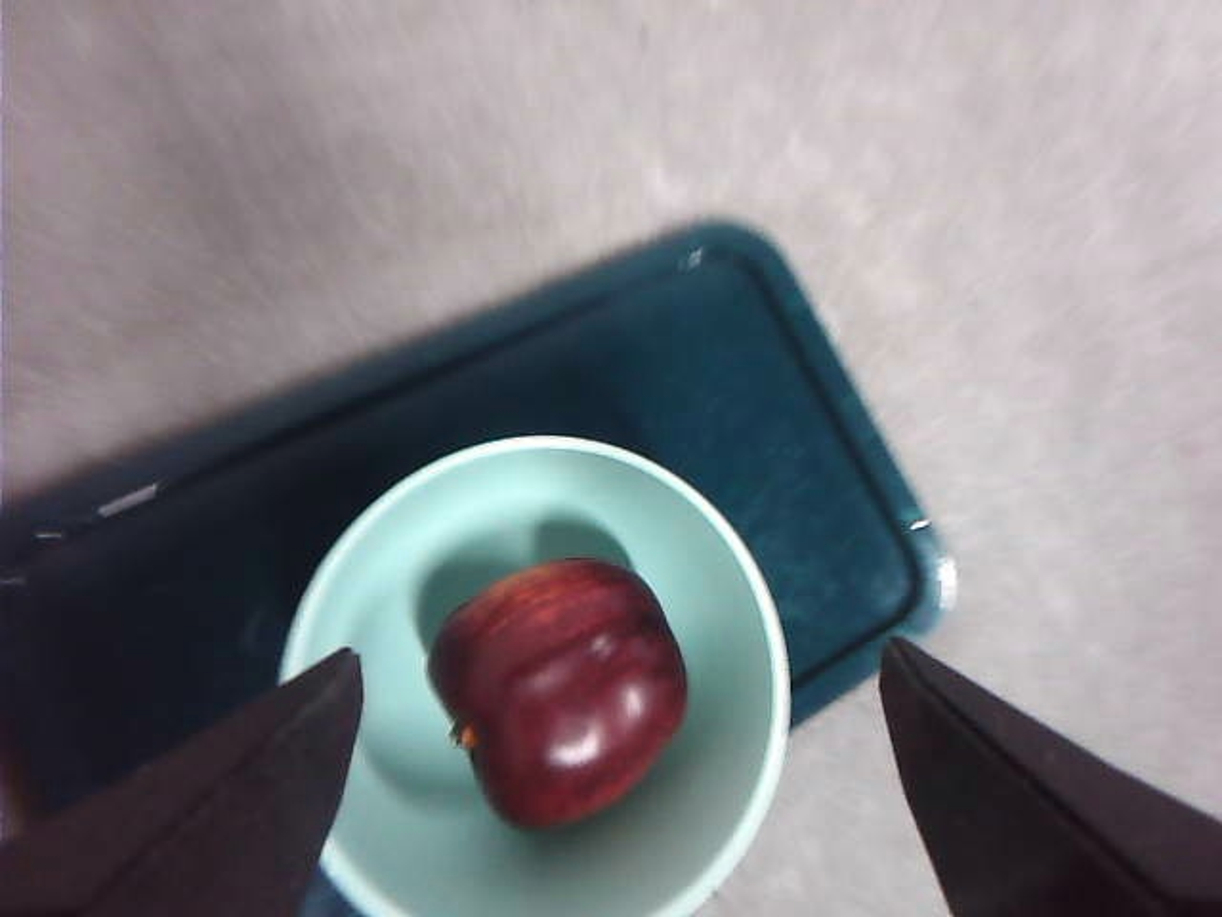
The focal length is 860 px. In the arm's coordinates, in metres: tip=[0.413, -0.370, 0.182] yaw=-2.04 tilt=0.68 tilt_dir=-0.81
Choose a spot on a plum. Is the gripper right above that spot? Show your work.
Plum: pixel (558, 690)
Where the gripper would land: (532, 684)
Offset right in the image ≈ 0.006 m
Offset up in the image ≈ -0.001 m
Image right, in the arm's axes = (cos(yaw), sin(yaw)) = (cos(-2.04), sin(-2.04)) = (-0.452, -0.892)
Image up, in the arm's axes = (-sin(yaw), cos(yaw)) = (0.892, -0.452)
Move = offset right × image right + offset up × image up = 0.006 × (-0.452, -0.892) + (-0.001) × (0.892, -0.452) = (-0.004, -0.005) m
New position = tip + move = (0.413, -0.370) + (-0.004, -0.005) = (0.409, -0.375) m
Distance to move = √((-0.004)² + (-0.005)²) = 0.006 m
Lined up (within 0.02 m)? 0.006 < 0.02, so yes
